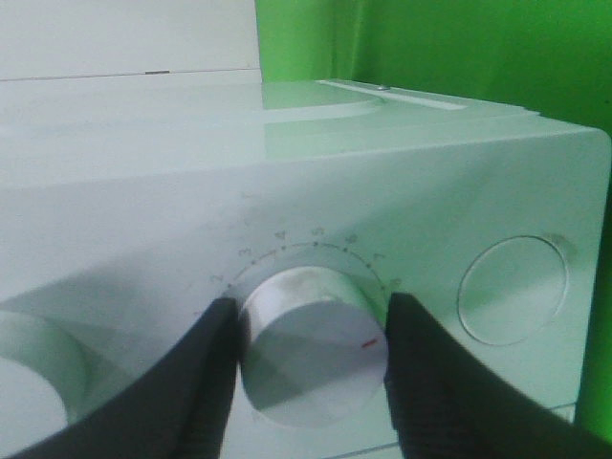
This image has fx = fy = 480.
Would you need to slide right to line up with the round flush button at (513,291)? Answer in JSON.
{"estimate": true}
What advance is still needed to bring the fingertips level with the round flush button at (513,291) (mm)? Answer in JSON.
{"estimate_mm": 15}
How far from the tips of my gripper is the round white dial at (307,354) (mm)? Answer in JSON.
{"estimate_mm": 11}
